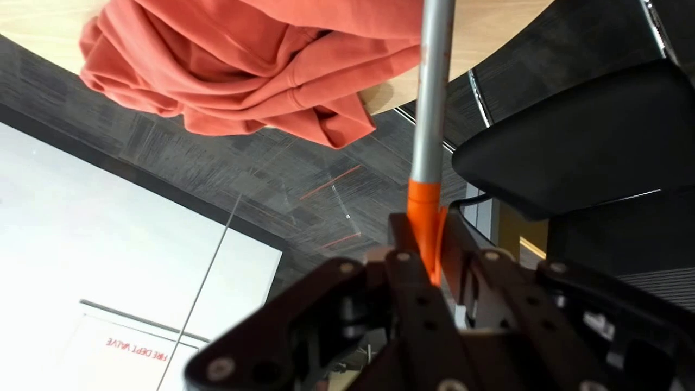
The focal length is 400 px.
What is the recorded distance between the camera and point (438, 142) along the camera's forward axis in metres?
0.153

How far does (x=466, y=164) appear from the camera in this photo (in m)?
1.045

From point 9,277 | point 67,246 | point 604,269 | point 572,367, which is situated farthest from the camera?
point 67,246

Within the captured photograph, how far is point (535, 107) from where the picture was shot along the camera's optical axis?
86.0 centimetres

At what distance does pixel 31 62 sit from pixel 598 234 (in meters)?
2.345

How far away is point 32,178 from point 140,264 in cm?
70.9

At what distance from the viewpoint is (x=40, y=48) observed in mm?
612

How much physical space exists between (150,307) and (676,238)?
2443 millimetres

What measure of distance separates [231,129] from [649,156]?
872 millimetres

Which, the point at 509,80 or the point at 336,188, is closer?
the point at 509,80

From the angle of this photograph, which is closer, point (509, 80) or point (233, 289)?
point (509, 80)

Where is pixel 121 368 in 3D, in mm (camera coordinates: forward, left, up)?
(2170, 1247, -935)

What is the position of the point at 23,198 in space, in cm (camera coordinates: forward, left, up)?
(208.0, 170.4, -0.9)

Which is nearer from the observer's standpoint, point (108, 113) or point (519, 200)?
point (519, 200)

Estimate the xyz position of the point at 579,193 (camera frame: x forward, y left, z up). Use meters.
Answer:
(1.042, -0.598, 0.008)

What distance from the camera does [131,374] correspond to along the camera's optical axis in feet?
7.199

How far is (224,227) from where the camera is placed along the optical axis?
275.8cm

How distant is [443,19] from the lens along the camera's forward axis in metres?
0.140

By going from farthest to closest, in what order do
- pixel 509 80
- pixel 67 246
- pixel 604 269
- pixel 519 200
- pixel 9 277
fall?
1. pixel 67 246
2. pixel 9 277
3. pixel 509 80
4. pixel 519 200
5. pixel 604 269

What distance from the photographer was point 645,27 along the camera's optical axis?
104.8 centimetres

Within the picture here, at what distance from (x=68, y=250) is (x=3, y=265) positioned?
26.9 cm

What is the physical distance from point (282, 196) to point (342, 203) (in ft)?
1.235

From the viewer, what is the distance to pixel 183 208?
259.6 centimetres
